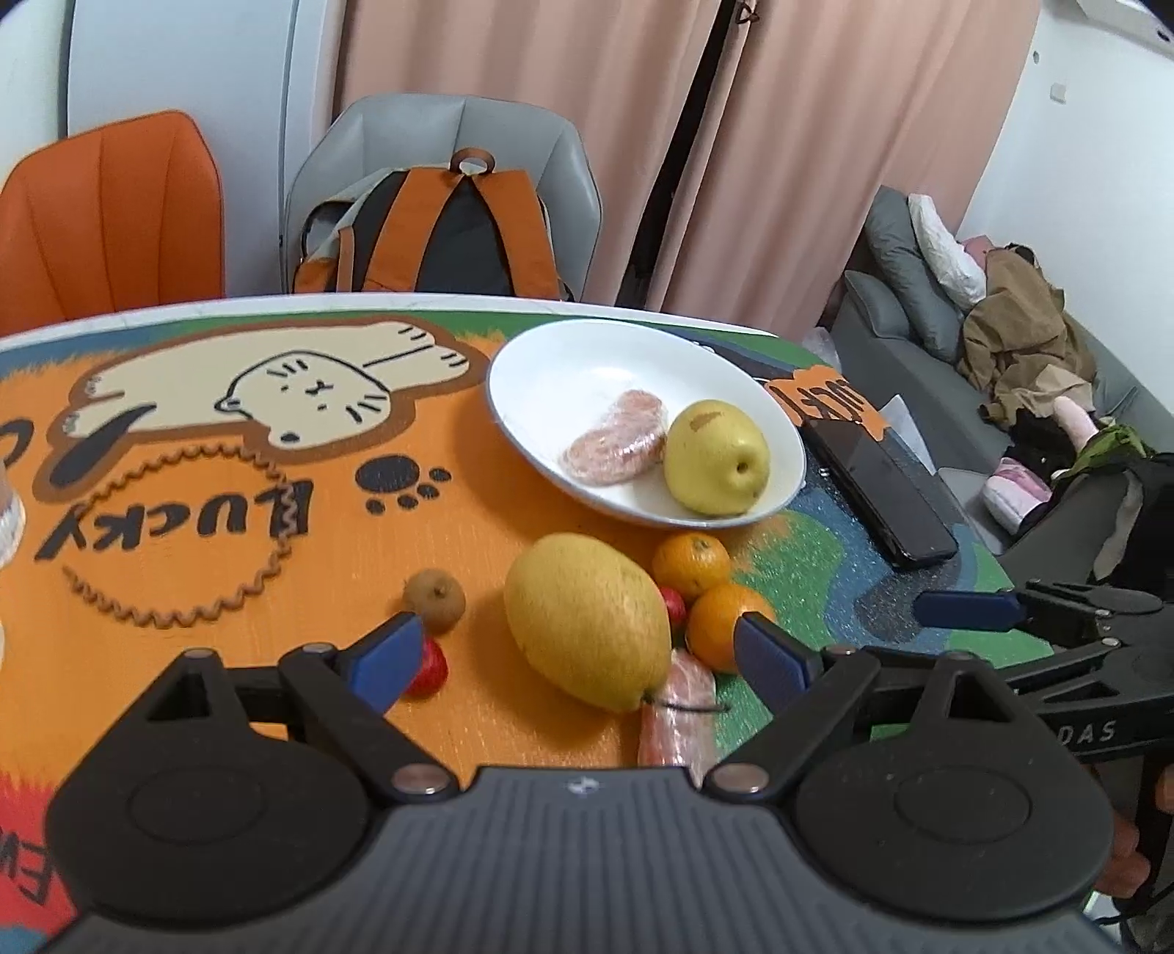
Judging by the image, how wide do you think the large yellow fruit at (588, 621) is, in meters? 0.075 m
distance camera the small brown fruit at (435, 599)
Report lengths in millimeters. 222 mm
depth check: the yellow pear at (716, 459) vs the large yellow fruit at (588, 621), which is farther The yellow pear
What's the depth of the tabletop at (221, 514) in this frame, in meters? 0.247 m
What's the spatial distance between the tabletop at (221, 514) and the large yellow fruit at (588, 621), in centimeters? 20.5 cm
